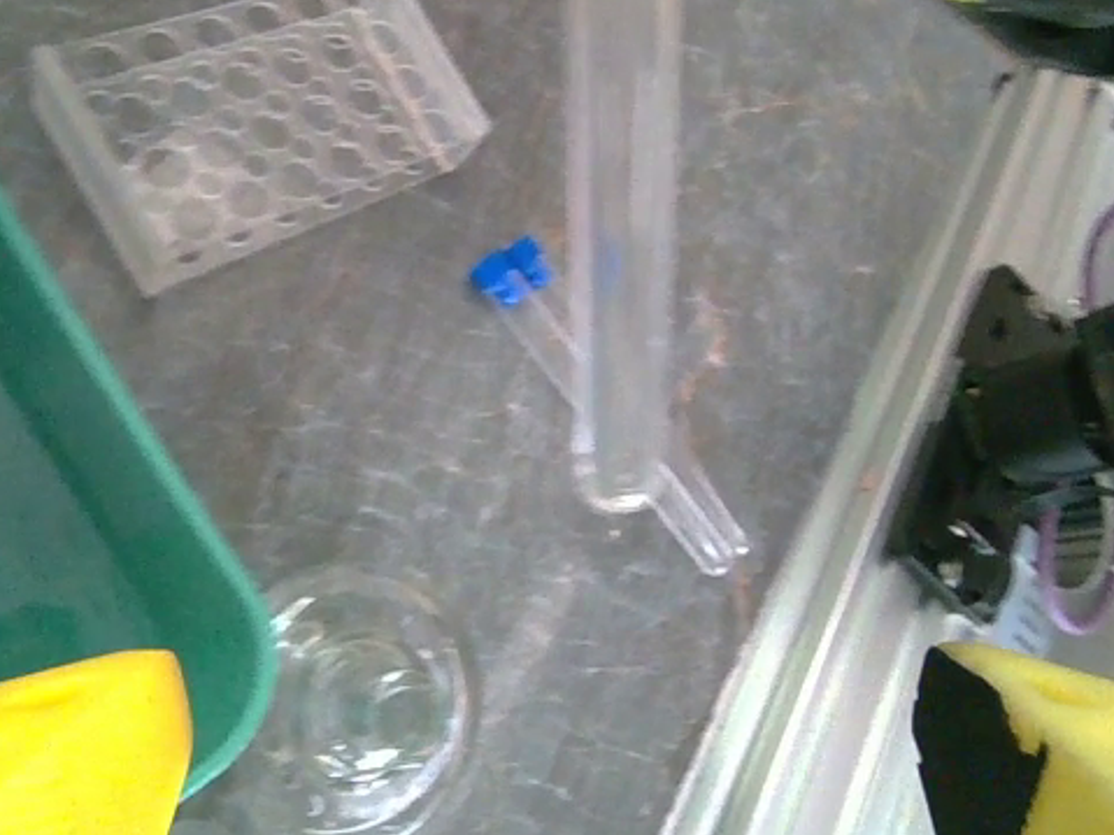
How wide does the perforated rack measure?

9.1 cm.

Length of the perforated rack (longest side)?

13.4 cm.

